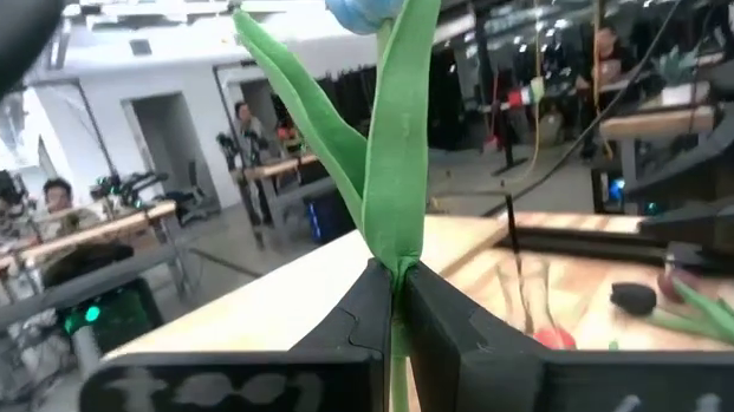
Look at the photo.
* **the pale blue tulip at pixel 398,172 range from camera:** 3.9 inches
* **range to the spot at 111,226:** 101.3 inches
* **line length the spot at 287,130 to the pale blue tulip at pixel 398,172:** 143.0 inches
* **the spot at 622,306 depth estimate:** 17.8 inches
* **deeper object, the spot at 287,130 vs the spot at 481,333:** The spot at 287,130
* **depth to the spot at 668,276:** 18.8 inches
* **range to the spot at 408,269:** 3.8 inches
